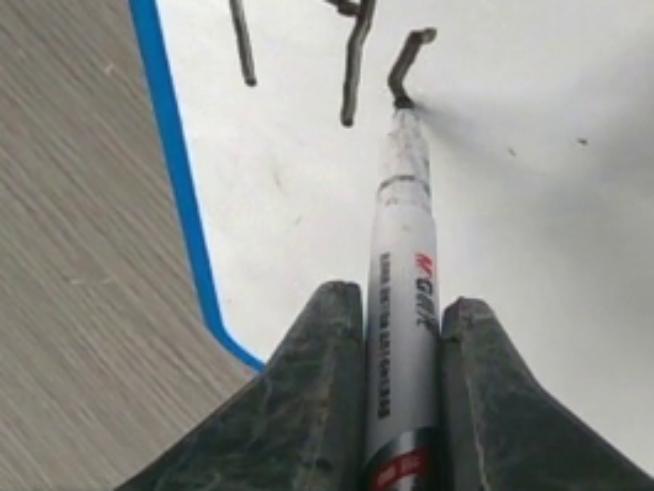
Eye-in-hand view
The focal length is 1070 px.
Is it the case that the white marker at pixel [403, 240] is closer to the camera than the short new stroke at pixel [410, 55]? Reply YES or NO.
YES.
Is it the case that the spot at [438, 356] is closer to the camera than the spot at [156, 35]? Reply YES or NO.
YES.
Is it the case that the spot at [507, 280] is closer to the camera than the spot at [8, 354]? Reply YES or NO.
YES.
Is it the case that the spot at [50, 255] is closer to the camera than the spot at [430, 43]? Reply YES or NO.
NO.
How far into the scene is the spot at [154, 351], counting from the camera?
35.8 centimeters.
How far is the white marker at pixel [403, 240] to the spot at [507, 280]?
8.0 centimeters.
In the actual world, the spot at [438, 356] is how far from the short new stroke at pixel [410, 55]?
6.9 centimeters.
